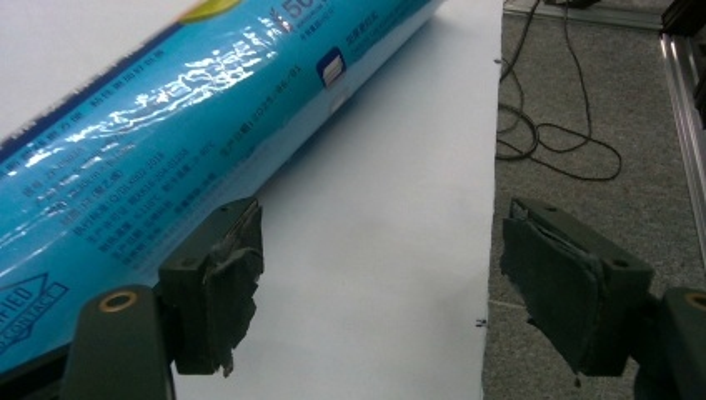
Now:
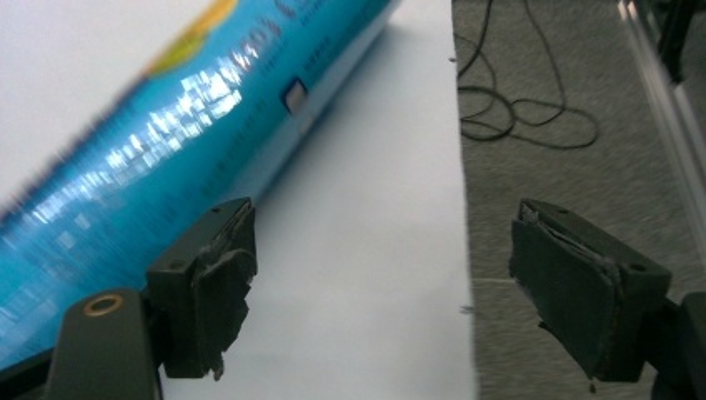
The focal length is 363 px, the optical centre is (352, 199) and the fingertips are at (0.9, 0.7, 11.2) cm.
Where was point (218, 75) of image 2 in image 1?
[256, 31]
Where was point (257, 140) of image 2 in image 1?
[286, 108]
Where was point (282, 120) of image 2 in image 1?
[315, 92]
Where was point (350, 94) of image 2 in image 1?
[386, 79]
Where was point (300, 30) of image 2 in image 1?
out of view
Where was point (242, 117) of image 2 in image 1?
[274, 79]
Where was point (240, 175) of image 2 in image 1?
[263, 144]
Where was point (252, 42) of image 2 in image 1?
[295, 2]
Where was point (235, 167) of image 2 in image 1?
[259, 134]
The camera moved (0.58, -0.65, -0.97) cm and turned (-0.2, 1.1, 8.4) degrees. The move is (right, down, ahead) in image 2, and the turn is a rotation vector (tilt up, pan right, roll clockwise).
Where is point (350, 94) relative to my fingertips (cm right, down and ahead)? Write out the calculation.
In image 1: (386, 79)
Lens distortion: small
Without the rotation = (386, 79) rotated by (0.2, -1.1, -8.4) degrees = (361, 75)
Parallax in y = 75 - 94 = -19 px
Pixels from centre = 75 - 199 = -124 px
Depth = (focal length * move down - pixels from centre * move ahead) / parallax = (363 * (-0.65) - (-124) * (-0.97)) / (-19) = (-235.95 - 120.28) / (-19) = -356.23 / (-19) = 18.7 cm
Right of the camera = (x - centre x) * depth / focal length = (350 - 352) * 18.7 / 363 = -0.1 cm
Down from the camera = (y - centre y) * depth / focal length = (94 - 199) * 18.7 / 363 = -5.4 cm
From the fingertips = (right, down, depth) - fingertips = (-0.1, -5.4, 18.7) - (0.9, 0.7, 11.2) = (-1.0, -6.1, 7.5) cm
Between the fingers? no
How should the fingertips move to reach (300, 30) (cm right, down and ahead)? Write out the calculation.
In image 1: out of view, so can't triangulate
Depth ~ 13.0 cm
Right of the camera = (x - centre x) * depth / focal length = (300 - 352) * 13.0 / 363 = -1.9 cm
Down from the camera = (y - centre y) * depth / focal length = (30 - 199) * 13.0 / 363 = -6.1 cm
From the fingertips = (right, down, depth) - fingertips = (-1.9, -6.1, 13.0) - (0.9, 0.7, 11.2) = (-2.8, -6.8, 1.8) cm
Between the fingers? no
